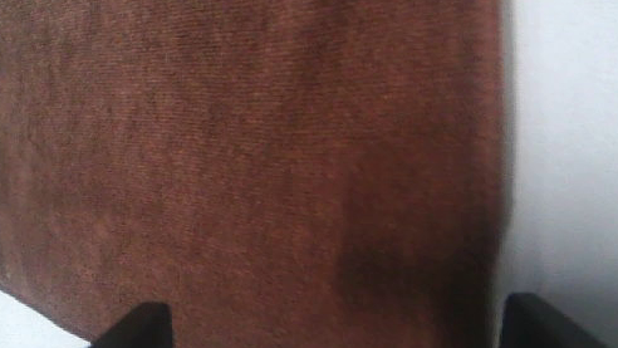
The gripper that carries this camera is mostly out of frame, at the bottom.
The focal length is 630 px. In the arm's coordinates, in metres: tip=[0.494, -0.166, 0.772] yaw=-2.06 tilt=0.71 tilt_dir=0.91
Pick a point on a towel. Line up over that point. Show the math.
Towel: at (245, 114)
Where the gripper would land: (407, 300)
Gap right in the picture ≈ -0.055 m
Gap up in the picture ≈ 0.035 m
Picture right, in the arm's axes = (cos(yaw), sin(yaw)) = (cos(-2.06), sin(-2.06)) = (-0.470, -0.883)
Picture up, in the arm's axes = (-sin(yaw), cos(yaw)) = (0.883, -0.470)
Move = gap right × picture right + gap up × picture up = -0.055 × (-0.470, -0.883) + 0.035 × (0.883, -0.470) = (0.057, 0.032) m
Target = tip + move = (0.494, -0.166) + (0.057, 0.032) = (0.551, -0.134) m
Distance to move = √(0.057² + 0.032²) = 0.065 m
Lined up already (within 0.02 m)? 0.065 ≥ 0.02, so no
